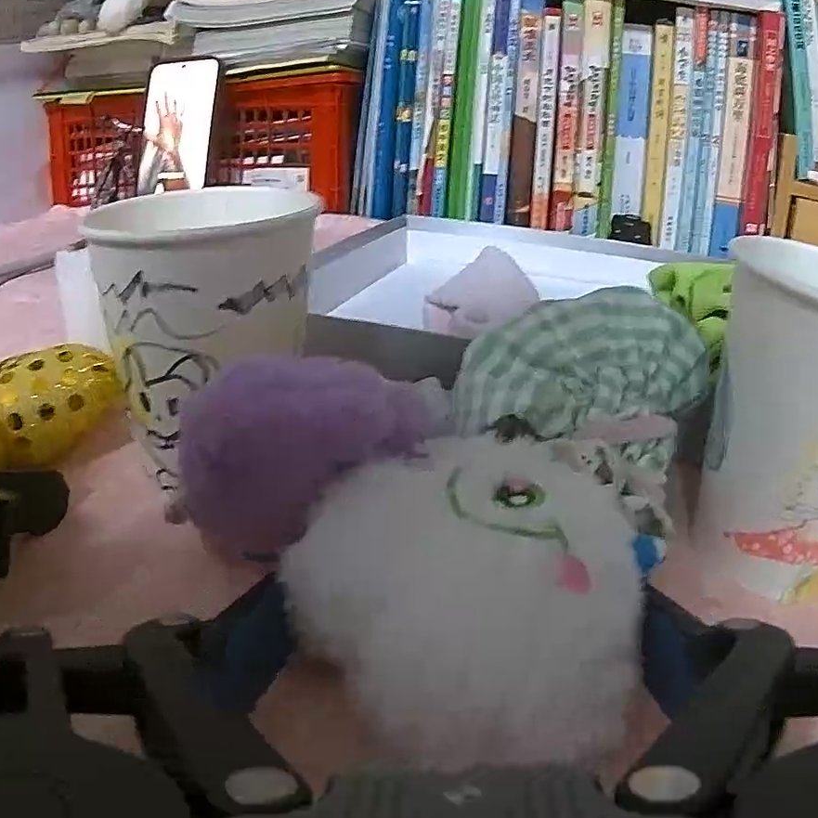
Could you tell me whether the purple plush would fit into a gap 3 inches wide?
yes

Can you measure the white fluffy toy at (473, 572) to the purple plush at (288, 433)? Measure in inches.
Somewhere around 2.3 inches.

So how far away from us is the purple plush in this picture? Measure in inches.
Looks like 5.9 inches.

